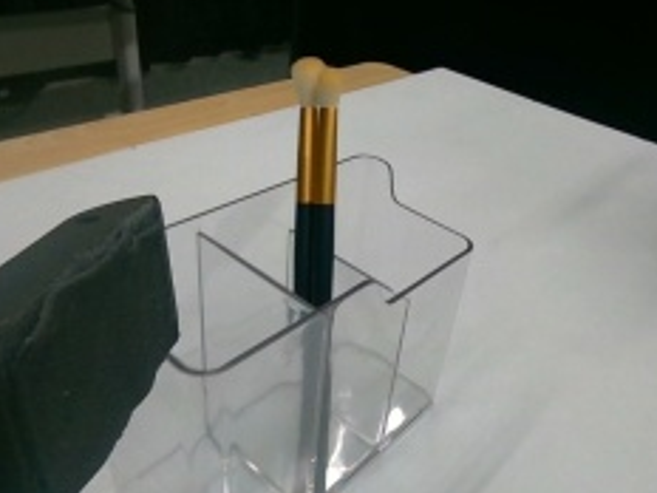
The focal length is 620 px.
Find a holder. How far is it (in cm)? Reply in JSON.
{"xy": [295, 383], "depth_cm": 17.4}
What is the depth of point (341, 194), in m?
0.250
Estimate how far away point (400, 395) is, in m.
0.243
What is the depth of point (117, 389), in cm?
7.8
